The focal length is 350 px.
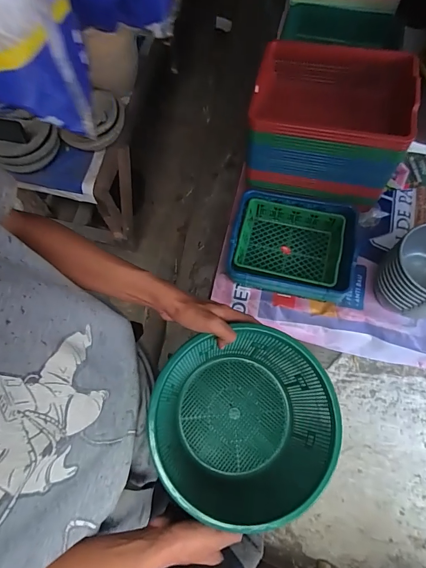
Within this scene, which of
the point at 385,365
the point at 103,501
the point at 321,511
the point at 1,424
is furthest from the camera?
the point at 385,365

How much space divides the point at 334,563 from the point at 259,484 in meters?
0.924

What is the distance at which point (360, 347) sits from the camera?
1.059 m

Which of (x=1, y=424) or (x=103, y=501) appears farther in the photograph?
(x=103, y=501)

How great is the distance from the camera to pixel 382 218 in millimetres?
1097

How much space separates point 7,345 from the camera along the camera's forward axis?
31.5cm

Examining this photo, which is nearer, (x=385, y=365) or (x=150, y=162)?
(x=385, y=365)

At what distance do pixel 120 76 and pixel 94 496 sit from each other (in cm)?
120.6

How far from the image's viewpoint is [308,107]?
1025 mm

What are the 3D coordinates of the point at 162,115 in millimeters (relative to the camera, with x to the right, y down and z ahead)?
(-249, -831, 1740)

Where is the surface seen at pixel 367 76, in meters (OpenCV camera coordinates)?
(0.397, -0.535, 0.913)

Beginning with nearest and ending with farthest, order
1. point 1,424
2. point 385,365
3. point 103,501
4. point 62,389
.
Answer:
point 1,424
point 62,389
point 103,501
point 385,365

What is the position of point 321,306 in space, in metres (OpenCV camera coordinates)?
(0.316, 0.066, 1.034)

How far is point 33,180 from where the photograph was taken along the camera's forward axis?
45.88 inches

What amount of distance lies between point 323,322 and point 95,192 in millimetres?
847

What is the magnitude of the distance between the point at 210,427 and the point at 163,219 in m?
1.175

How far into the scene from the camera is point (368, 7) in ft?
3.393

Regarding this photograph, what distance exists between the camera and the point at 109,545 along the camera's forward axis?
0.420 m

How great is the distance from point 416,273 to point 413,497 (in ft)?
2.641

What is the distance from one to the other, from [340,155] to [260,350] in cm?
55.0

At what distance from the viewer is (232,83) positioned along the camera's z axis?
172.1 cm

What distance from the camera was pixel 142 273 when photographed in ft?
1.603

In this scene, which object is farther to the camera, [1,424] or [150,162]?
[150,162]
